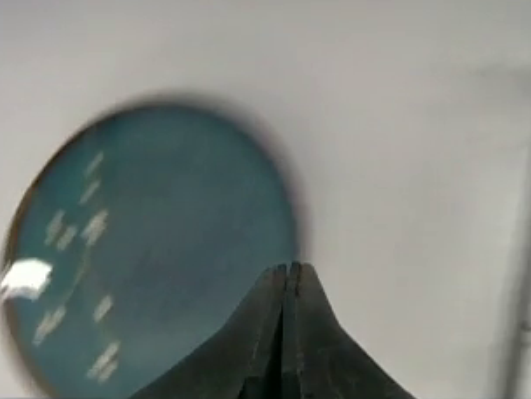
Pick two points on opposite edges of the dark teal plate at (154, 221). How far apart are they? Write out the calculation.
Actual size: about 22.8 cm
Edges: (16, 347), (253, 137)
Size in the image = sqrt((253 - 16)^2 + (347 - 137)^2) = 317 px
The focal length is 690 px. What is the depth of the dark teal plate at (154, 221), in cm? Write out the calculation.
Distance = focal length * actual size / size in the image = 690 * 22.8 / 317 = 49.6 cm
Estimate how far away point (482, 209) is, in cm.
44.7
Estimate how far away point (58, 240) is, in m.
0.512
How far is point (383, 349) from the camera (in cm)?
43.7
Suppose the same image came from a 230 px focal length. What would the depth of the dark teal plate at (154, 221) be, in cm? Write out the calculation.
Distance = focal length * actual size / size in the image = 230 * 22.8 / 317 = 16.5 cm
